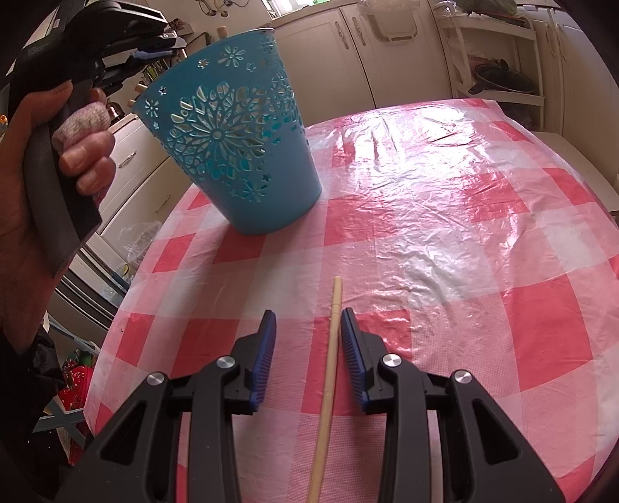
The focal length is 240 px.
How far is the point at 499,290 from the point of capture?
101 mm

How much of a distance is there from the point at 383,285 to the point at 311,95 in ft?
3.64

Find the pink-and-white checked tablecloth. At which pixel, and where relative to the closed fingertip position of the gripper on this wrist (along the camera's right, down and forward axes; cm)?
(445, 201), offset (10.4, -8.1, 2.9)

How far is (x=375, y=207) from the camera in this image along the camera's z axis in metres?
0.18

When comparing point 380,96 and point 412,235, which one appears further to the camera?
point 380,96

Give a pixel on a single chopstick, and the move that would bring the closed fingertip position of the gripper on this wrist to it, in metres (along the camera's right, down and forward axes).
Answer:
[331, 372], offset (0.010, 0.023, -0.015)

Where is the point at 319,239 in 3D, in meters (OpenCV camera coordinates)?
(0.007, -0.015, 0.184)

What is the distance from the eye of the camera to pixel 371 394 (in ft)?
0.22

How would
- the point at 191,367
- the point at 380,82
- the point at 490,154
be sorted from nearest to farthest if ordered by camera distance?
1. the point at 191,367
2. the point at 490,154
3. the point at 380,82

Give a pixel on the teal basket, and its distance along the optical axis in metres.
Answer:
(236, 151), 0.148 metres

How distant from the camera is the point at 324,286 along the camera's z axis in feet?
0.50

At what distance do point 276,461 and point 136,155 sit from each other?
1.41 metres

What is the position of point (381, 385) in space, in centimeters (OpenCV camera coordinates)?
(2.5, 4.3, 7.0)

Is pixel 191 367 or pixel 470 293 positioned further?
pixel 191 367

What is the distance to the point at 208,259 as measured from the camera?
221mm

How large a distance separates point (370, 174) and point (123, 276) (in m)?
0.95

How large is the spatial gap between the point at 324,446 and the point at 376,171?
0.737 ft

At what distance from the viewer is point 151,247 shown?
0.28 meters

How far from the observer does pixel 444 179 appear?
0.17 m

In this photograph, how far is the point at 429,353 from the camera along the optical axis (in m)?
0.10
